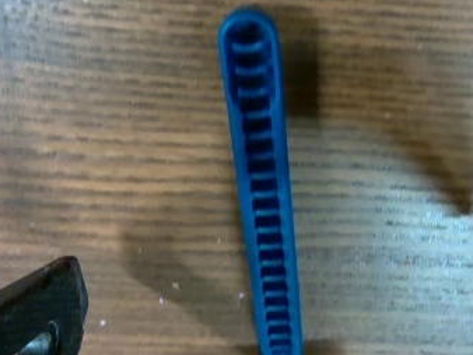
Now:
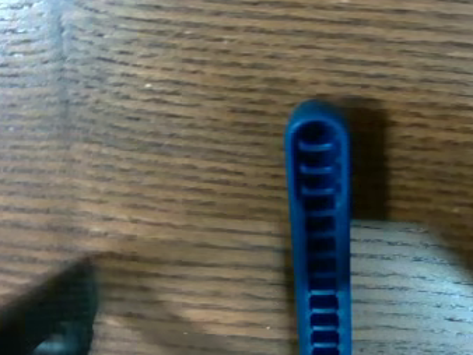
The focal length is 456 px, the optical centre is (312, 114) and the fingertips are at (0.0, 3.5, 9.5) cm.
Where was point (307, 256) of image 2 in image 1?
[247, 158]
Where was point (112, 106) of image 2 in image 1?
[51, 22]
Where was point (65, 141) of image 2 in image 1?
[6, 60]
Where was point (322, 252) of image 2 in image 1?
[261, 153]
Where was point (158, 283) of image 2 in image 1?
[110, 200]
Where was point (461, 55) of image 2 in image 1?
out of view
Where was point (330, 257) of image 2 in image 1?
[269, 158]
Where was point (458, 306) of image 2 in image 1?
[395, 210]
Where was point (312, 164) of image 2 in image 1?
[246, 65]
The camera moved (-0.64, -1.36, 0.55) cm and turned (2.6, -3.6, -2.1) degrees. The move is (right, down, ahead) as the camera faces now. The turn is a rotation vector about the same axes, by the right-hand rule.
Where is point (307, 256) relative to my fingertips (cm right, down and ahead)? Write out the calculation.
In image 1: (247, 158)
Lens distortion: small
With the camera's turn undone = (247, 158) rotated by (-2.6, 3.6, 2.1) degrees = (274, 177)
Parallax in y = 177 - 256 = -79 px
Pixels from centre = 177 - 114 = 63 px
Depth = (focal length * move down - pixels from centre * move ahead) / parallax = (456 * (-1.36) - 63 * 0.55) / (-79) = (-620.16 - 34.65) / (-79) = -654.81 / (-79) = 8.3 cm
Right of the camera = (x - centre x) * depth / focal length = (307 - 312) * 8.3 / 456 = -0.1 cm
Down from the camera = (y - centre y) * depth / focal length = (256 - 114) * 8.3 / 456 = 2.6 cm
From the fingertips = (right, down, depth) - fingertips = (-0.1, 2.6, 8.3) - (0.0, 3.5, 9.5) = (-0.1, -0.9, -1.2) cm
Between the fingers? maybe
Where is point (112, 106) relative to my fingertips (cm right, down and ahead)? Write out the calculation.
In image 1: (51, 22)
Lens distortion: small
With the camera's turn undone = (51, 22) rotated by (-2.6, 3.6, 2.1) degrees = (93, 37)
Parallax in y = 37 - 106 = -69 px
Pixels from centre = 37 - 114 = -77 px
Depth = (focal length * move down - pixels from centre * move ahead) / parallax = (456 * (-1.36) - (-77) * 0.55) / (-69) = (-620.16 - (-42.35)) / (-69) = -577.81 / (-69) = 8.4 cm
Right of the camera = (x - centre x) * depth / focal length = (112 - 312) * 8.4 / 456 = -3.7 cm
Down from the camera = (y - centre y) * depth / focal length = (106 - 114) * 8.4 / 456 = -0.1 cm
From the fingertips = (right, down, depth) - fingertips = (-3.7, -0.1, 8.4) - (0.0, 3.5, 9.5) = (-3.7, -3.6, -1.1) cm
Between the fingers? no
